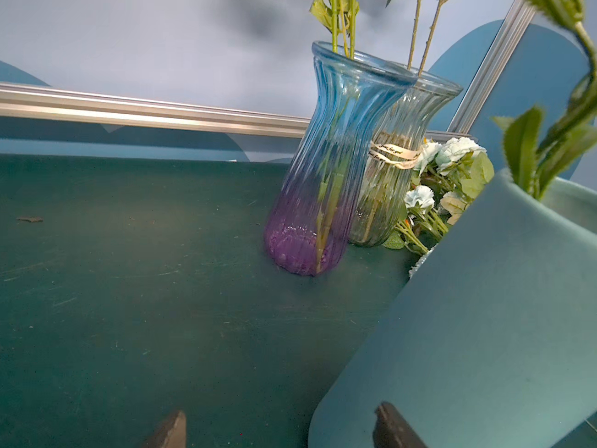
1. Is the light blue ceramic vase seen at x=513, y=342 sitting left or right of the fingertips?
Right.
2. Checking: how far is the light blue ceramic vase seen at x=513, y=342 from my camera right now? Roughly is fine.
0.10 meters.
